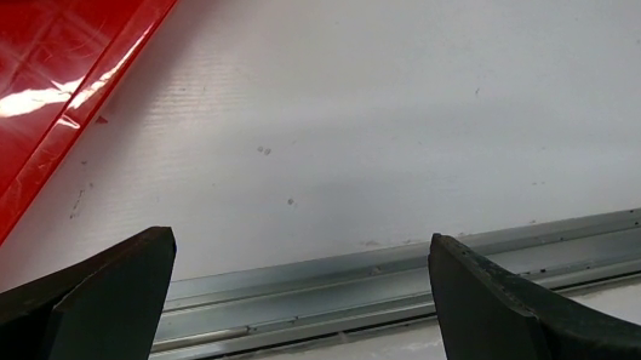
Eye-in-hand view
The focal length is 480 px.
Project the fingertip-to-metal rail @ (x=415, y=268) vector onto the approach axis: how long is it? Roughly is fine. Approximately 105 mm.
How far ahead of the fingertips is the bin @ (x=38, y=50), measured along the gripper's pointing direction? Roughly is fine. Approximately 165 mm.
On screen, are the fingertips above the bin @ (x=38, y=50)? No.
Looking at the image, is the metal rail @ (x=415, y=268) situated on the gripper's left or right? Right.
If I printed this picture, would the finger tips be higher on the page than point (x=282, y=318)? Yes.
